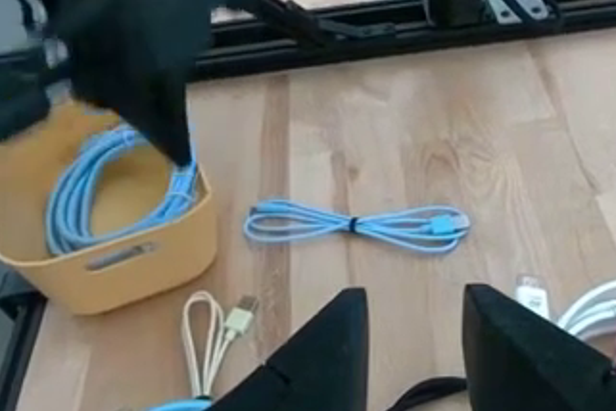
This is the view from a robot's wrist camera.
The yellow bin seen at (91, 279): nearer than 30 inches to the end effector's fingertips? Reply YES or NO.
=> YES
